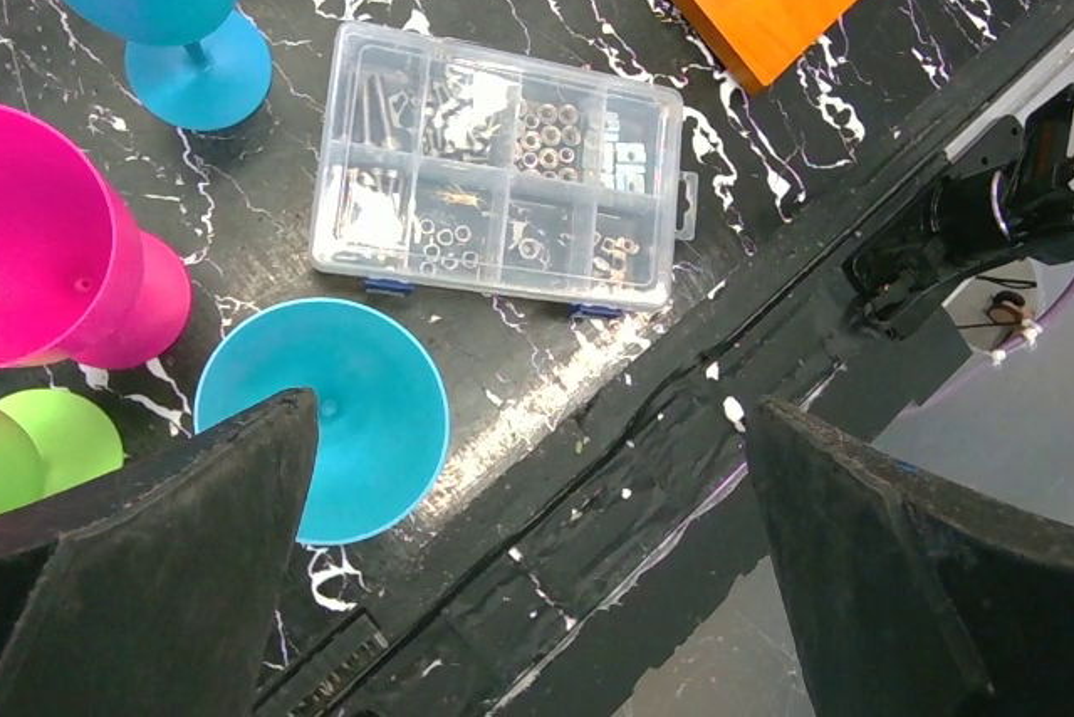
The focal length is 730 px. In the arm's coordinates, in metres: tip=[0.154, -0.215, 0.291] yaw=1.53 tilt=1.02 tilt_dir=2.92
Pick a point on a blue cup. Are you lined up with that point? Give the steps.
Blue cup: at (319, 343)
Spot straight below the gripper: (441, 405)
Error right in the picture ≈ -0.043 m
Error up in the picture ≈ 0.022 m
Picture right, in the arm's axes = (cos(yaw), sin(yaw)) = (cos(1.53), sin(1.53)) = (0.041, 0.999)
Picture up, in the arm's axes = (-sin(yaw), cos(yaw)) = (-0.999, 0.041)
Move = error right × picture right + error up × picture up = -0.043 × (0.041, 0.999) + 0.022 × (-0.999, 0.041) = (-0.024, -0.042) m
Goal = tip + move = (0.154, -0.215) + (-0.024, -0.042) = (0.130, -0.257) m
Length of the move = √((-0.024)² + (-0.042)²) = 0.048 m
Lined up (within 0.02 m)? 0.048 ≥ 0.02, so no
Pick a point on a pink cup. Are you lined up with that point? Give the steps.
Pink cup: at (7, 272)
Spot straight below the gripper: (441, 405)
Error right in the picture ≈ -0.167 m
Error up in the picture ≈ 0.052 m
Picture right, in the arm's axes = (cos(yaw), sin(yaw)) = (cos(1.53), sin(1.53)) = (0.041, 0.999)
Picture up, in the arm's axes = (-sin(yaw), cos(yaw)) = (-0.999, 0.041)
Move = error right × picture right + error up × picture up = -0.167 × (0.041, 0.999) + 0.052 × (-0.999, 0.041) = (-0.059, -0.165) m
Goal = tip + move = (0.154, -0.215) + (-0.059, -0.165) = (0.095, -0.380) m
Length of the move = √((-0.059)² + (-0.165)²) = 0.175 m
Lined up (within 0.02 m)? 0.175 ≥ 0.02, so no
